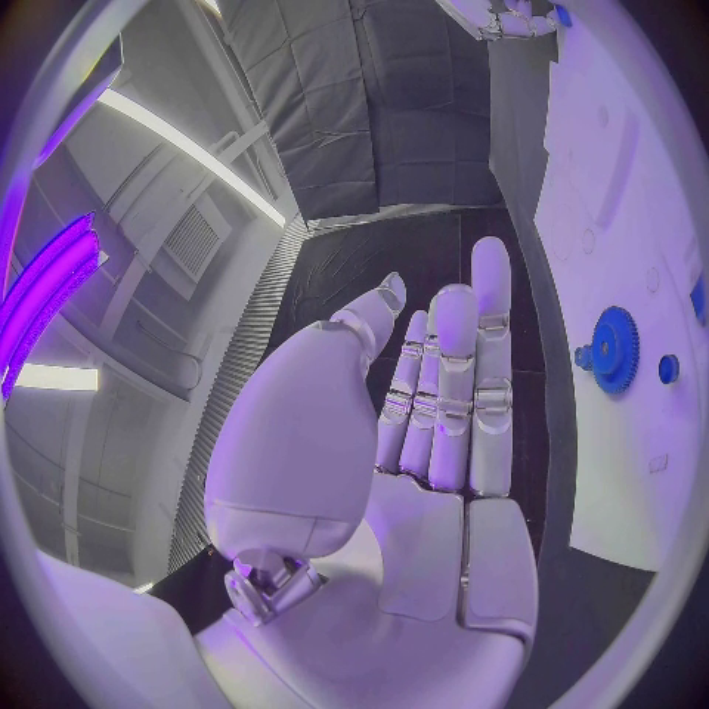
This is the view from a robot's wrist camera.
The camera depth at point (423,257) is 91.9 cm.
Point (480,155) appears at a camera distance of 73.7 cm.
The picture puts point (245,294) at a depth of 139.7 cm.
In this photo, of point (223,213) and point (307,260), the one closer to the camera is point (307,260).
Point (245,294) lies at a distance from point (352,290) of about 94.2 cm.
